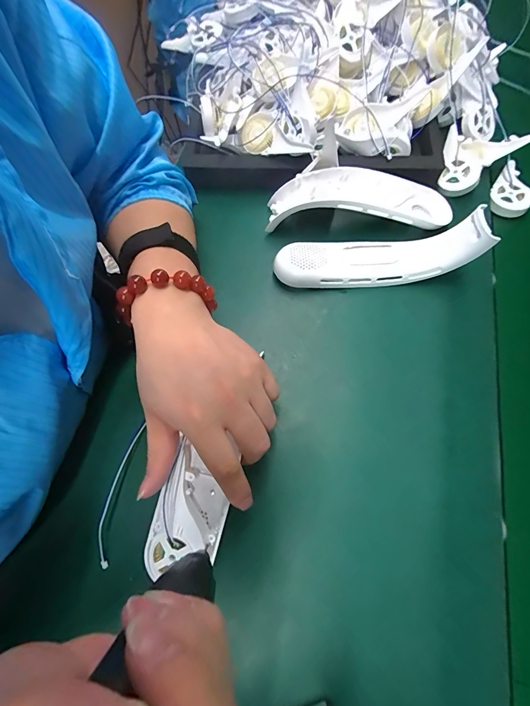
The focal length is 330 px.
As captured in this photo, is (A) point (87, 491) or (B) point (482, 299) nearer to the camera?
(A) point (87, 491)

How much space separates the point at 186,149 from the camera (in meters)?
0.40

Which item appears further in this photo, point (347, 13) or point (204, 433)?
point (347, 13)

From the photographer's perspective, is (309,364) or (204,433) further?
(309,364)

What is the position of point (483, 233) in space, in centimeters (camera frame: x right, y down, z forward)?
(19.4, -10.6, 29.5)

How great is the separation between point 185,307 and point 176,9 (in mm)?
816

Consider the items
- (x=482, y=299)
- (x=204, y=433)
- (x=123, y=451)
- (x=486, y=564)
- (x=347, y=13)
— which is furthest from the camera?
(x=347, y=13)

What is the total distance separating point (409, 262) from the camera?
0.33 m

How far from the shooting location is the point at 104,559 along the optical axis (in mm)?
263

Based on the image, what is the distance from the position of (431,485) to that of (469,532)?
40mm

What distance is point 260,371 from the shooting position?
9.94 inches

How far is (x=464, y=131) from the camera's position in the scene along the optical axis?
1.322 ft

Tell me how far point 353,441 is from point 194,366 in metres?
0.16

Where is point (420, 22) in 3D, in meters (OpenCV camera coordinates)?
(0.173, -0.367, 0.370)

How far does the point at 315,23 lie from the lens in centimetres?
37.6

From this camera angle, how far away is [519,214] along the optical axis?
37.7 centimetres

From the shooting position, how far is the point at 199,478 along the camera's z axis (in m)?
0.27

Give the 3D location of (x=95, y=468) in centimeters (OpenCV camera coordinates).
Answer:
(-14.6, 10.0, 28.8)

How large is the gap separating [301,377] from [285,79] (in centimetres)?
33.0

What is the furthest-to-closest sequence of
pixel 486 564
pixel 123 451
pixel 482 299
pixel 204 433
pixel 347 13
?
1. pixel 347 13
2. pixel 482 299
3. pixel 123 451
4. pixel 486 564
5. pixel 204 433

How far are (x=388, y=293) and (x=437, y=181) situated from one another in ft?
0.51

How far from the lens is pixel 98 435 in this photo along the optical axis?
29.8 cm

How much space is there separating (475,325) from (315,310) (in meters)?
0.16
